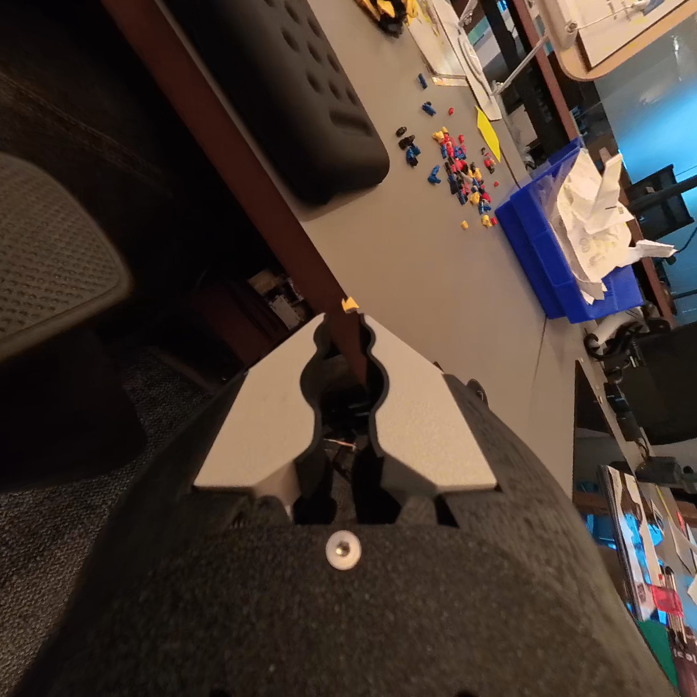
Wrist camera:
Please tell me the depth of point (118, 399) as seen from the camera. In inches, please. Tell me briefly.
Looks like 7.9 inches.
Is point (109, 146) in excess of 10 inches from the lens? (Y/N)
N
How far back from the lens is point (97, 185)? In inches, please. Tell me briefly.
About 6.7 inches from the camera.
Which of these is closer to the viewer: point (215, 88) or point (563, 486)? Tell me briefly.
Point (215, 88), it seems.
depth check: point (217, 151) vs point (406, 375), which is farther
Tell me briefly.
Point (217, 151).
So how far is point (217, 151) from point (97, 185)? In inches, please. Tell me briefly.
They're about 2.9 inches apart.
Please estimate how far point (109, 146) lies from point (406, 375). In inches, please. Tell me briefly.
Estimated: 8.6 inches.
